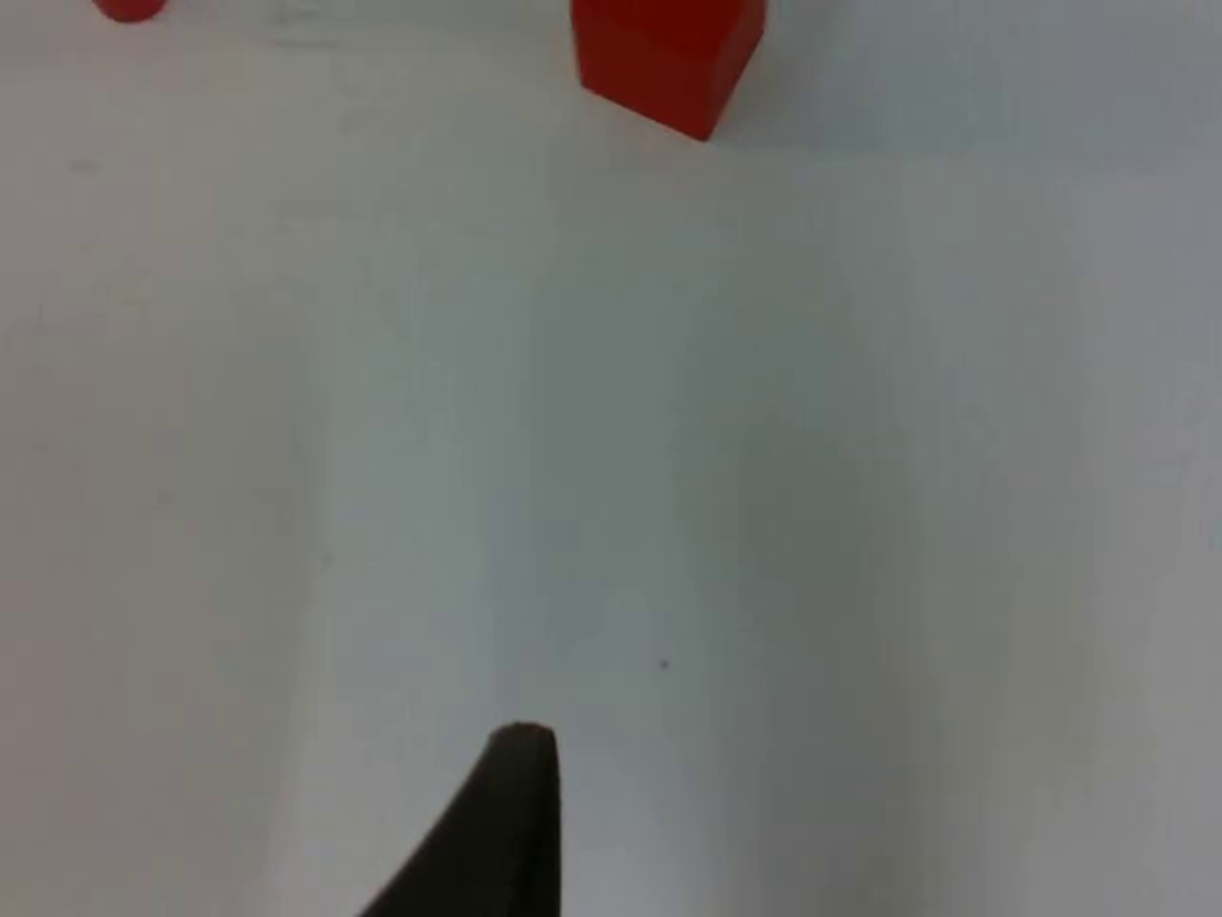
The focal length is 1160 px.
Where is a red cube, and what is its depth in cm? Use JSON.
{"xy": [669, 46], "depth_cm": 36.4}
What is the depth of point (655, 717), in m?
0.356
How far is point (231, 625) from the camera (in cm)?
37.1
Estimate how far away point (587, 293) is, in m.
0.392
